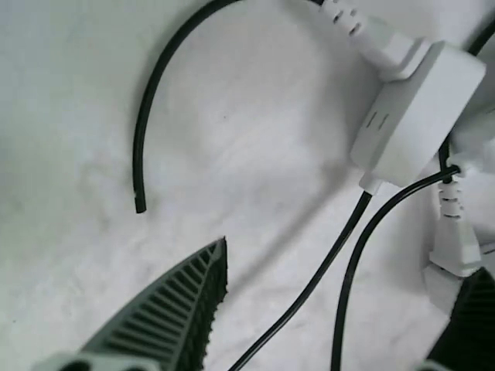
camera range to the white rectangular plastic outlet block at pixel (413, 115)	4.9 in.
